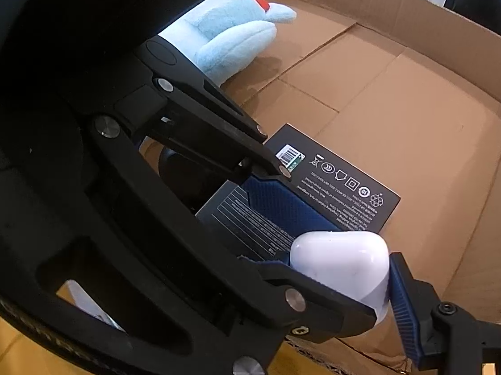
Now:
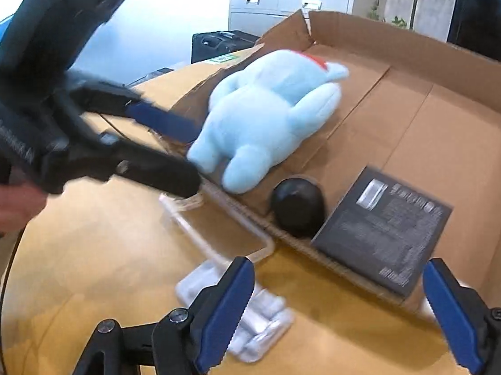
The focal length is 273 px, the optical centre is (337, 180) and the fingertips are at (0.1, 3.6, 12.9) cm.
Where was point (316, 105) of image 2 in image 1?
[233, 41]
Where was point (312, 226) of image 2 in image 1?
[206, 197]
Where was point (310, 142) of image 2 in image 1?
[235, 92]
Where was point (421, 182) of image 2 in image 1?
[364, 158]
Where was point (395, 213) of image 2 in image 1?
[315, 190]
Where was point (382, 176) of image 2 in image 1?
[302, 141]
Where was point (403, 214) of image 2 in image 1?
[327, 194]
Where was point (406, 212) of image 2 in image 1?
[332, 193]
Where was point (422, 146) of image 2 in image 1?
[376, 113]
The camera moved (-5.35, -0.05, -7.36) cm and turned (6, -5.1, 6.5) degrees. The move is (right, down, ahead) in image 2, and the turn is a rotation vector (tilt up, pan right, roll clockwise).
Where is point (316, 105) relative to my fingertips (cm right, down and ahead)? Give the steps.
Same point in image 1: (233, 41)
Lens distortion: too large to triangulate
Depth ~ 27.5 cm
Right of the camera ~ -2.1 cm
Down from the camera ~ -7.8 cm
Offset = (right, down, depth) - fingertips = (-2.1, -7.8, 27.5) - (0.1, 3.6, 12.9) = (-2.2, -11.4, 14.6) cm
If I closed now, would that point be between the fingertips? no
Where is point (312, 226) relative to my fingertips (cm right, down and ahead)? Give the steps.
Same point in image 1: (206, 197)
Lens distortion: too large to triangulate
Depth ~ 26.7 cm
Right of the camera = (x - centre x) * depth / focal length = (312 - 337) * 26.7 / 273 = -2.4 cm
Down from the camera = (y - centre y) * depth / focal length = (226 - 180) * 26.7 / 273 = 4.5 cm
Offset = (right, down, depth) - fingertips = (-2.4, 4.5, 26.7) - (0.1, 3.6, 12.9) = (-2.5, 0.9, 13.8) cm
If I closed now, would that point be between the fingertips? no
